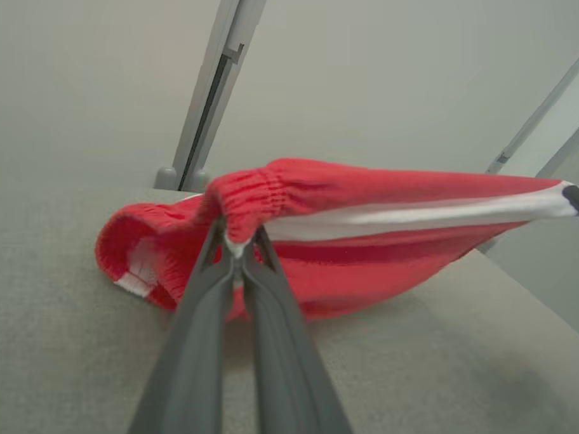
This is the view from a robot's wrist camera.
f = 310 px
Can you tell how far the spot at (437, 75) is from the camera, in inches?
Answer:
approximately 30.4 in
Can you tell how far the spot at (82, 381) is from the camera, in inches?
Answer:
approximately 5.6 in
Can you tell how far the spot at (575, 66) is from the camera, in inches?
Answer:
approximately 38.6 in
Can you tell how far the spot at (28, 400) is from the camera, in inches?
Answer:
approximately 4.9 in
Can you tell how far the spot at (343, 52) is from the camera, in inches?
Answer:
approximately 24.6 in
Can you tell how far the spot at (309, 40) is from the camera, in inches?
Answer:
approximately 22.7 in
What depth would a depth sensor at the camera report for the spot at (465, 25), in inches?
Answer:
approximately 28.3 in
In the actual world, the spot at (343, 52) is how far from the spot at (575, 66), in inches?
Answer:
approximately 32.9 in
